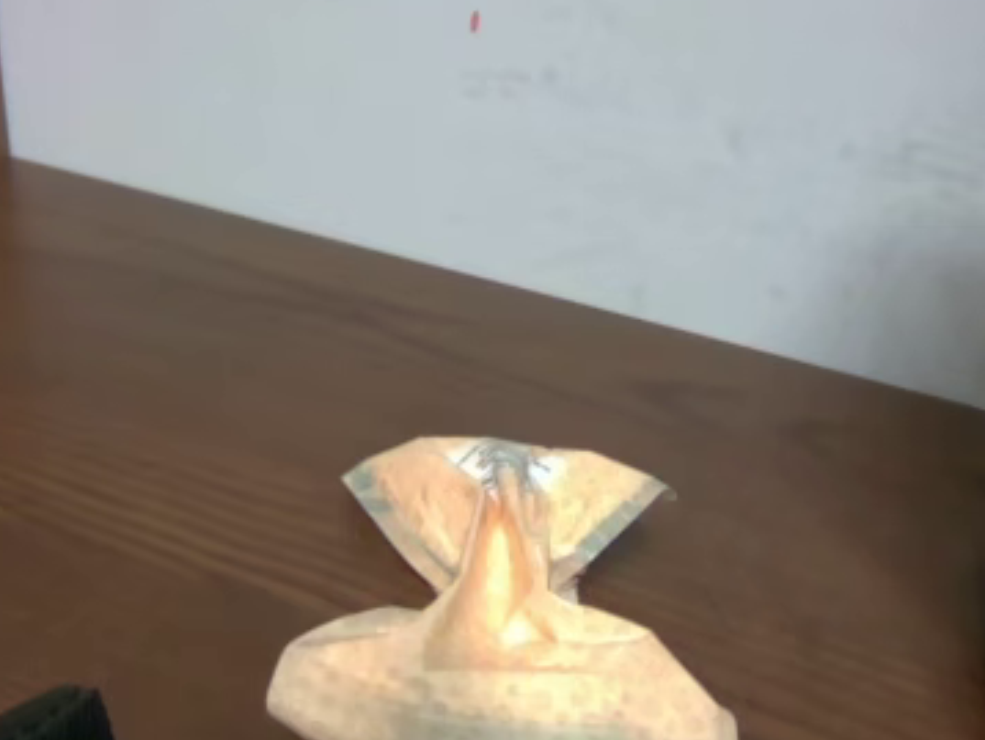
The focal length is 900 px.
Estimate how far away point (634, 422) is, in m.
0.497
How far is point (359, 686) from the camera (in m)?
0.264
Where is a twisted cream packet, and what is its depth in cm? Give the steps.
Location: (504, 708)
Opposite edges: (284, 649), (664, 649)
Size in pixels = 664 − 284 = 380 px
Physical size ≈ 12.0 cm
Distance = focal length × physical size / size in pixels = 900 × 12.0 / 380 = 28.4 cm
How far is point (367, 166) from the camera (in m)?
0.615
